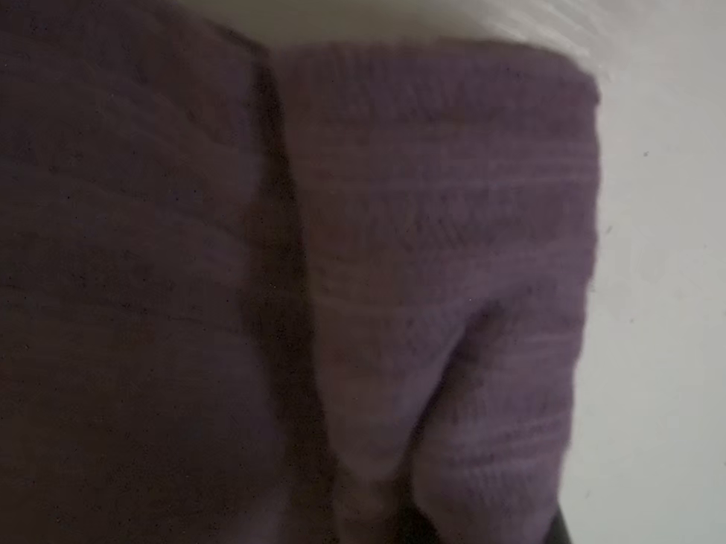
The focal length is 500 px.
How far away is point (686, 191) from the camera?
10.6cm

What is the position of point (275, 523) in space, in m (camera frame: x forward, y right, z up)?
(0.103, -0.014, -0.043)

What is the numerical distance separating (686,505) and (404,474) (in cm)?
12.6

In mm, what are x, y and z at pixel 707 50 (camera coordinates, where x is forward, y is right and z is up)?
(94, 78, 47)

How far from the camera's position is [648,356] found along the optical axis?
0.12 m

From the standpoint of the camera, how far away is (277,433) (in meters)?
0.10

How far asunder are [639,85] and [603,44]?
0.01 meters

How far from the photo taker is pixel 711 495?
0.494 ft

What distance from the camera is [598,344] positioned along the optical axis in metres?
0.12

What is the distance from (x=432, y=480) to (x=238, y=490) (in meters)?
0.04

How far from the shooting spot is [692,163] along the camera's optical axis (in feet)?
0.34

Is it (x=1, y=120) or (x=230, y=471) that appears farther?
(x=230, y=471)

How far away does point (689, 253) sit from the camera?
0.11 metres

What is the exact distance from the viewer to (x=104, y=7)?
0.07 metres

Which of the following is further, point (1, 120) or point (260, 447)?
point (260, 447)
